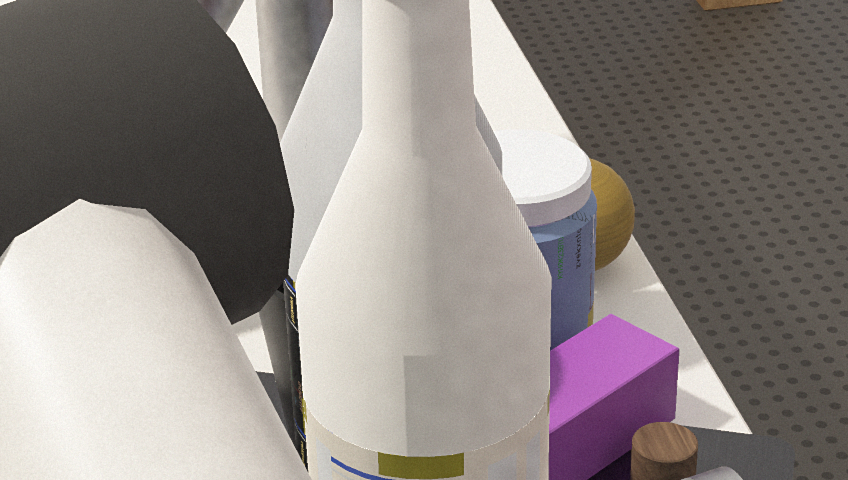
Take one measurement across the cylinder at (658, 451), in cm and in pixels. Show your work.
Actual size ≈ 2.6 cm
Endpoints: (632, 451), (697, 451)
Size in pixels = 697 - 632 = 65 px
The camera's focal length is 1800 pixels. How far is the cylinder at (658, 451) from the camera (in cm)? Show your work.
Distance from the camera = focal length * actual size / size in pixels = 1800 * 2.6 / 65 = 72.0 cm
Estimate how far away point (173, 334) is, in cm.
35.3
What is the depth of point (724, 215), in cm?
267.8
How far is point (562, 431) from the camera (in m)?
0.72
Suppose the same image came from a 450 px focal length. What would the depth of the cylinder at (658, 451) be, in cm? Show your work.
Distance from the camera = focal length * actual size / size in pixels = 450 * 2.6 / 65 = 18.0 cm
